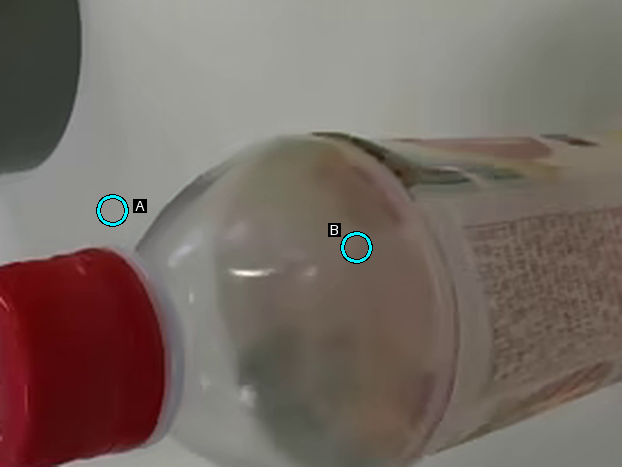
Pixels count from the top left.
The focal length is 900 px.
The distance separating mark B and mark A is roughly 0.37 meters.
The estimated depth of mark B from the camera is 0.15 meters.
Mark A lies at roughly 0.50 meters from the camera.
